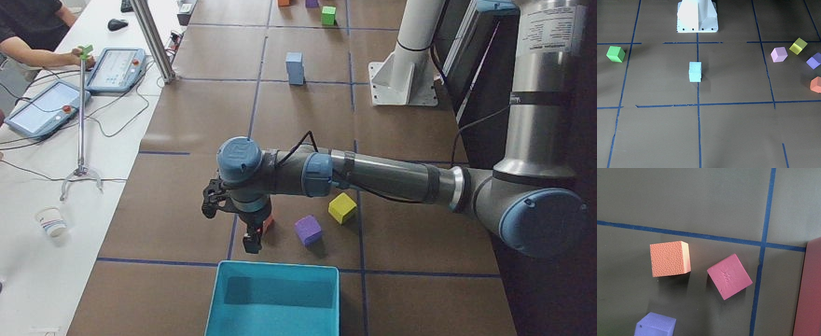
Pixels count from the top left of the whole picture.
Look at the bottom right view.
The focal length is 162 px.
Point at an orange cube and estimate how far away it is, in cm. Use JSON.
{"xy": [669, 258], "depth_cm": 29.2}
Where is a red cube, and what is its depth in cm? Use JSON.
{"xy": [730, 277], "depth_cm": 28.7}
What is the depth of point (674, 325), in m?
0.345
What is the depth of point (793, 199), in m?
0.342
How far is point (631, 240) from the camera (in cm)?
36.1
